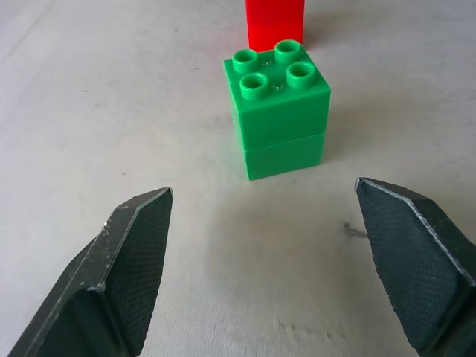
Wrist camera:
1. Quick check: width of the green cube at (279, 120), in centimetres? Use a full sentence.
For the green cube at (279, 120), the width is 3.4 centimeters.
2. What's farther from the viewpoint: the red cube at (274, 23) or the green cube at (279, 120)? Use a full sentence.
Of the red cube at (274, 23) and the green cube at (279, 120), the camera is farther from the red cube.
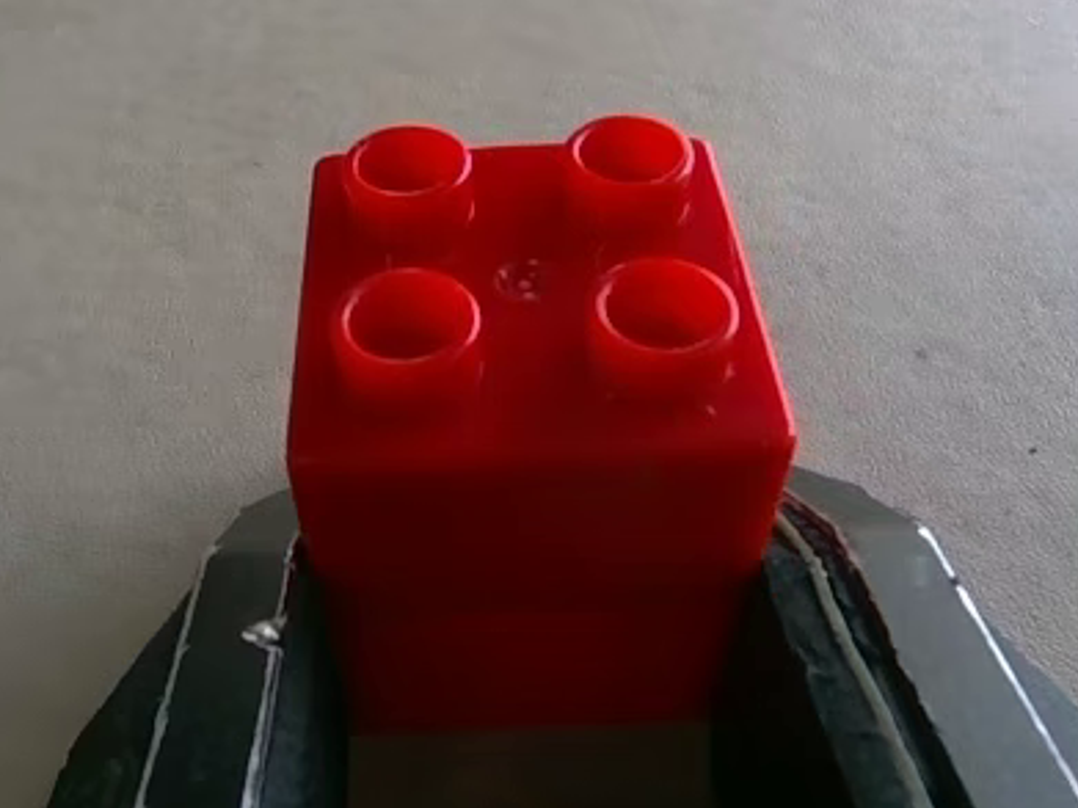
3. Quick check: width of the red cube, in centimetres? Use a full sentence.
For the red cube, the width is 3.1 centimeters.
